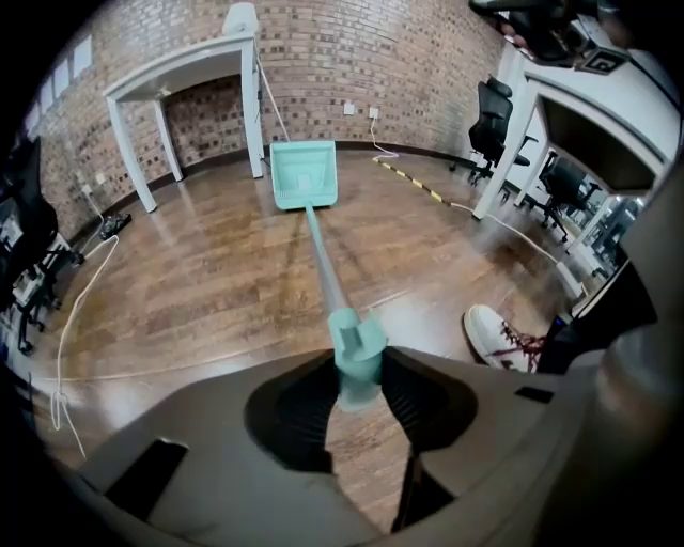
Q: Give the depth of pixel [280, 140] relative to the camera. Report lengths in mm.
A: ~1056 mm
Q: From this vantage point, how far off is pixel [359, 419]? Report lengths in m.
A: ~0.217 m
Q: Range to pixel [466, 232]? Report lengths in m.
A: ~0.608 m
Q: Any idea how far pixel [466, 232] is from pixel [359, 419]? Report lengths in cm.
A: ~75.9 cm
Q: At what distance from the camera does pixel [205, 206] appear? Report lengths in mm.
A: ~554 mm
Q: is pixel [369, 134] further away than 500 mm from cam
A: yep
